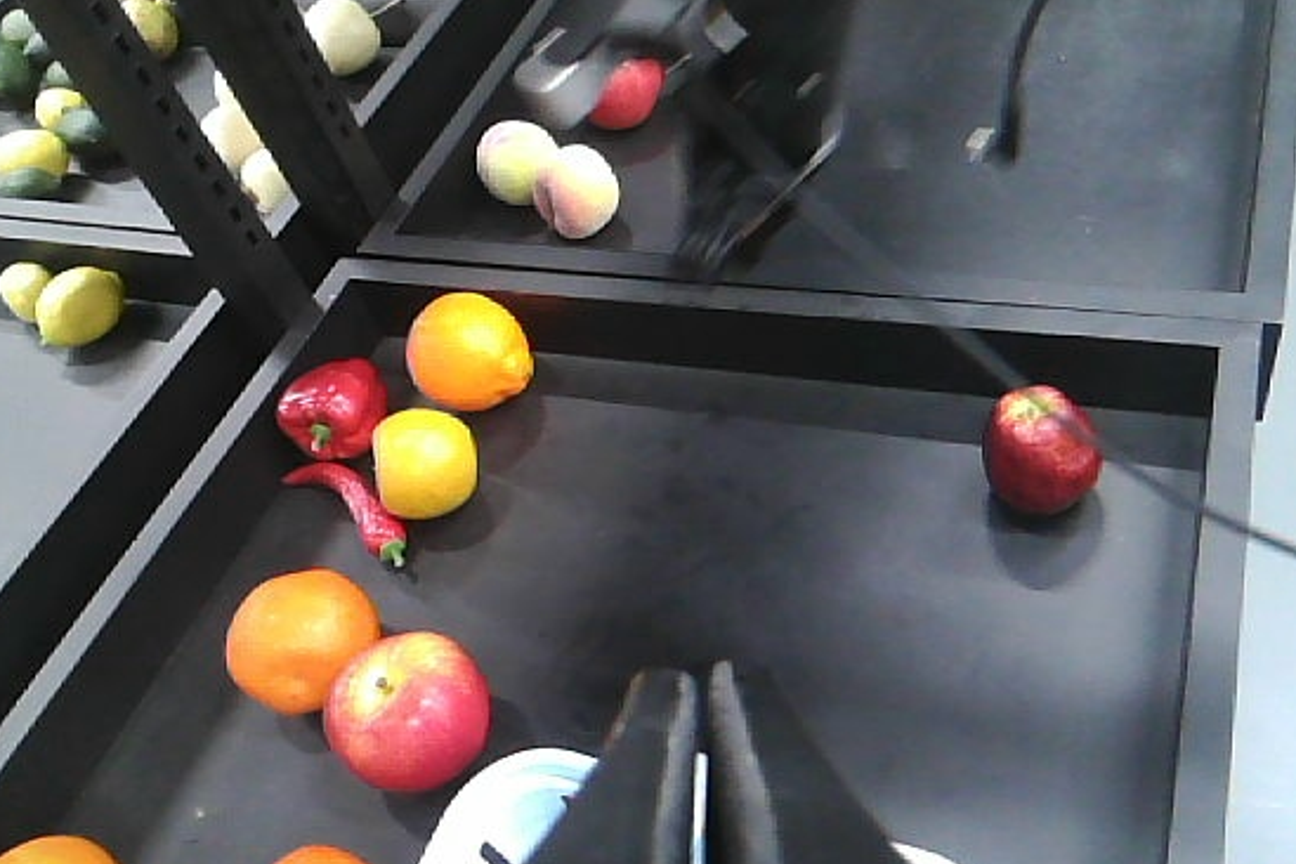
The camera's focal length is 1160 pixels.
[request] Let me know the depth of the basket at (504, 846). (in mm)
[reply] 595 millimeters
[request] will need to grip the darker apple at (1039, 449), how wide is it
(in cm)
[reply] 6.9 centimeters
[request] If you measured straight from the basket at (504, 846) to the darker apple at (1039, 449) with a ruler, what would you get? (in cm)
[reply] 38.8 centimeters
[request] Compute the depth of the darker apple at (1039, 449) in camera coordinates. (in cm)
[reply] 71.3 centimeters
